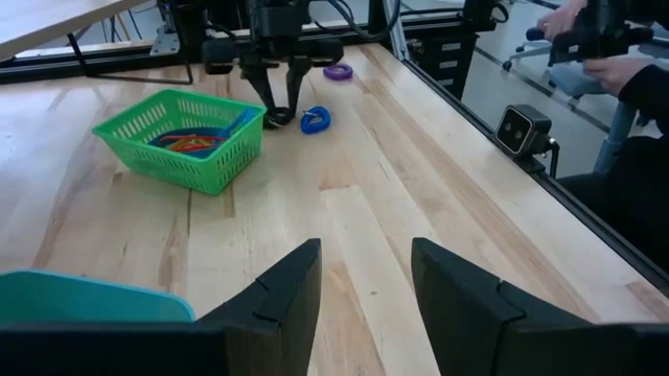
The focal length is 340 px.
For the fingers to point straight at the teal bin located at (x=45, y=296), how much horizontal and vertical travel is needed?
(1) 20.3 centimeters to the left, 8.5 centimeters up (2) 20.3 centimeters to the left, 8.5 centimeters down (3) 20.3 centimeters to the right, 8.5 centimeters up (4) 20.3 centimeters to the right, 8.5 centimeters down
2

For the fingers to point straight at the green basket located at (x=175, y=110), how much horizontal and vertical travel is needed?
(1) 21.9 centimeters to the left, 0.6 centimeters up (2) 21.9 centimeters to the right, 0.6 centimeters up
1

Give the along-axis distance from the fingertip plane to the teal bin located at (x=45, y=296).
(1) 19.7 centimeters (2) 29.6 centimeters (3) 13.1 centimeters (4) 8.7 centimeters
4

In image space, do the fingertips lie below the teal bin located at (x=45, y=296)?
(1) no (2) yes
1

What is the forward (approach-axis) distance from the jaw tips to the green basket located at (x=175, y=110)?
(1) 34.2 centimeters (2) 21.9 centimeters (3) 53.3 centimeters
1

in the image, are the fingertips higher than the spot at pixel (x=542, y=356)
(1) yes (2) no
1

